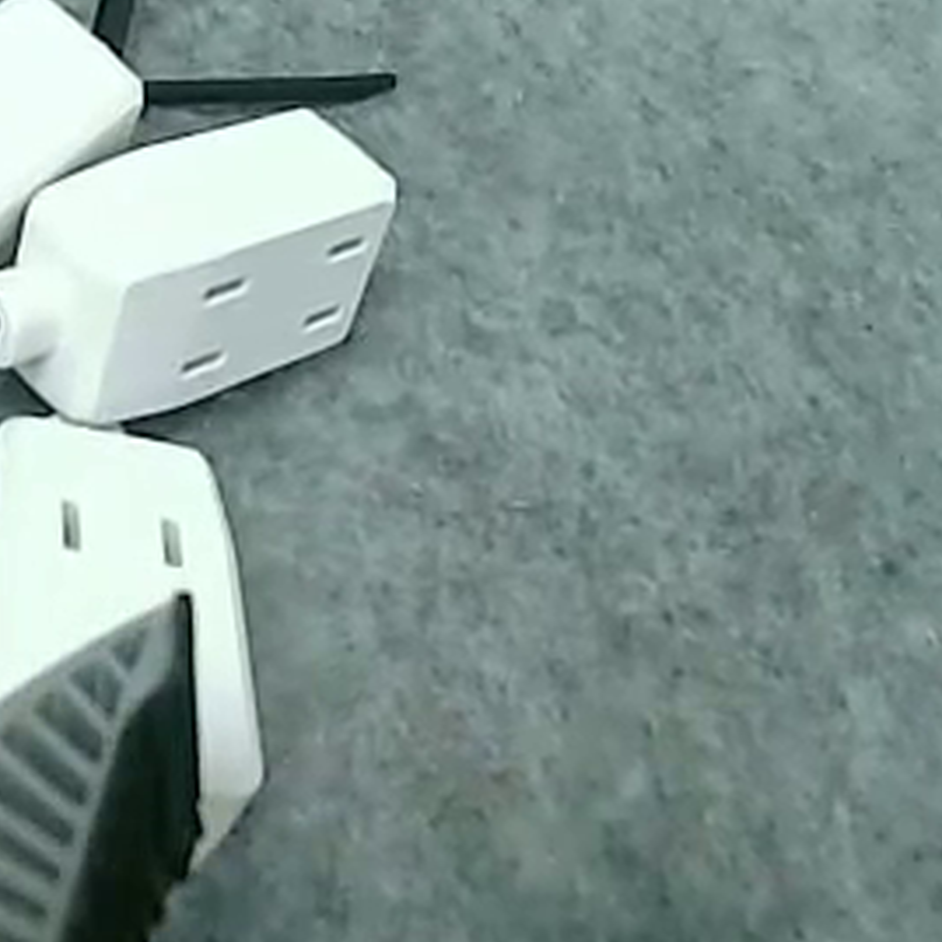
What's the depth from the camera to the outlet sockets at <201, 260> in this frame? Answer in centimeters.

18

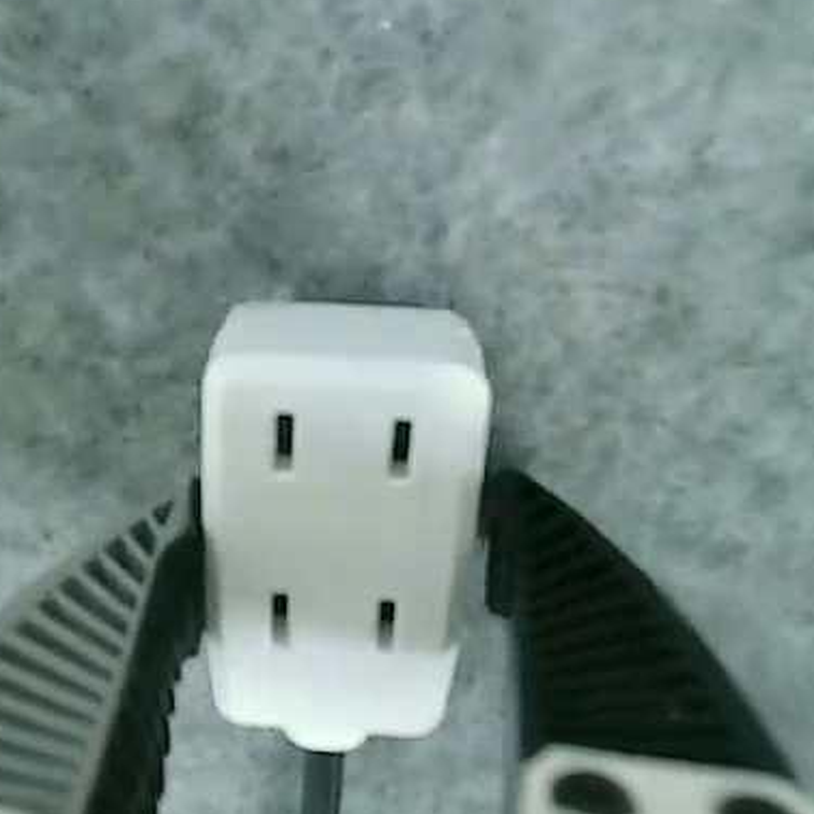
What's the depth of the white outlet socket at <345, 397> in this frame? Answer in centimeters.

10

